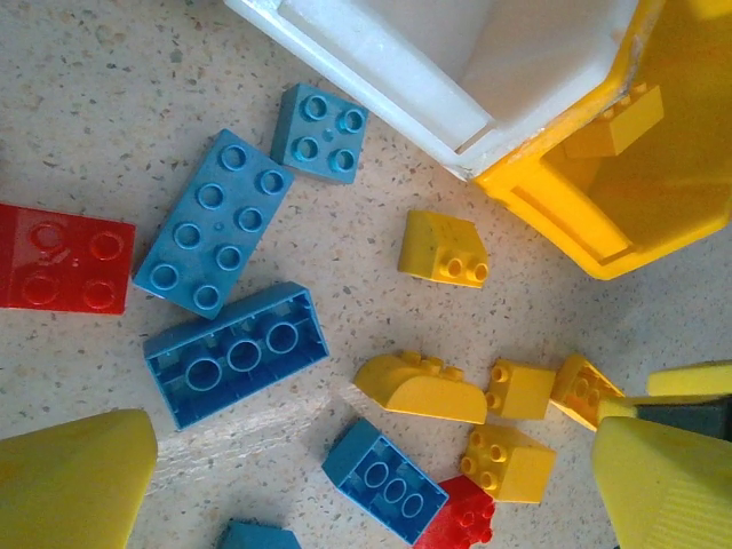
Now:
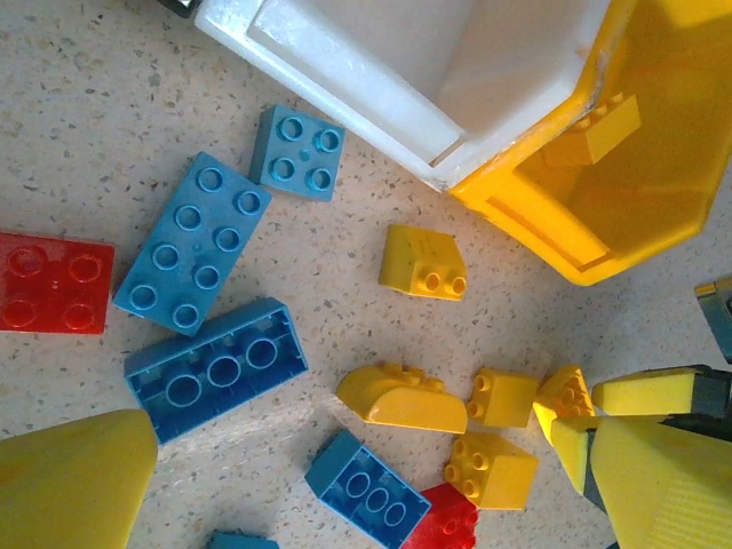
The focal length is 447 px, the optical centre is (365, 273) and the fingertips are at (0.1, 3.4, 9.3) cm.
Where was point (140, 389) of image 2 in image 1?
[159, 372]
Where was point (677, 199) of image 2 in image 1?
[701, 193]
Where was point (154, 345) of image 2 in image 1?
[173, 328]
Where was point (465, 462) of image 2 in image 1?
[482, 454]
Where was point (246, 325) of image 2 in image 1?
[267, 308]
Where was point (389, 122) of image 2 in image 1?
[415, 106]
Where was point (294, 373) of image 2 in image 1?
[314, 359]
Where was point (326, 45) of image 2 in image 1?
[356, 25]
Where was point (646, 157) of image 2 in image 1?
[668, 150]
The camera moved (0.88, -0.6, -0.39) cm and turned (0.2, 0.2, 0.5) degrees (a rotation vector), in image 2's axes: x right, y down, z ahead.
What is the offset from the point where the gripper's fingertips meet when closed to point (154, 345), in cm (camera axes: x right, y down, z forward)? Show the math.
In image 1: (173, 328)
Lens distortion: small
Corrected for the turn = (173, 328) rotated by (-0.2, -0.2, -0.5) degrees = (172, 331)
Disparity in x = 172 - 154 = 18 px
Pixels from centre = 172 - 365 = -193 px
Depth = (focal length * move right - pixels from centre * move ahead) / disparity = (447 * 0.88 - (-193) * (-0.39)) / 18 = (393.36 - 75.27) / 18 = 318.09 / 18 = 17.7 cm
Right of the camera = (x - centre x) * depth / focal length = (154 - 365) * 17.7 / 447 = -8.4 cm
Down from the camera = (y - centre y) * depth / focal length = (345 - 273) * 17.7 / 447 = 2.9 cm
From the fingertips = (right, down, depth) - fingertips = (-8.4, 2.9, 17.7) - (0.1, 3.4, 9.3) = (-8.5, -0.5, 8.4) cm
Between the fingers? no
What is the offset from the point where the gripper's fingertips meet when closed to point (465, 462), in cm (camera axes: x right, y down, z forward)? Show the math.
In image 1: (482, 454)
Lens distortion: small
Corrected for the turn = (482, 454) rotated by (-0.2, -0.2, -0.5) degrees = (482, 455)
Disparity in x = 482 - 465 = 17 px
Pixels from centre = 482 - 365 = 117 px
Depth = (focal length * move right - pixels from centre * move ahead) / disparity = (447 * 0.88 - 117 * (-0.39)) / 17 = (393.36 - (-45.63)) / 17 = 438.99 / 17 = 25.8 cm
Right of the camera = (x - centre x) * depth / focal length = (465 - 365) * 25.8 / 447 = 5.8 cm
Down from the camera = (y - centre y) * depth / focal length = (462 - 273) * 25.8 / 447 = 10.9 cm
From the fingertips = (right, down, depth) - fingertips = (5.8, 10.9, 25.8) - (0.1, 3.4, 9.3) = (5.7, 7.5, 16.5) cm
Between the fingers? no
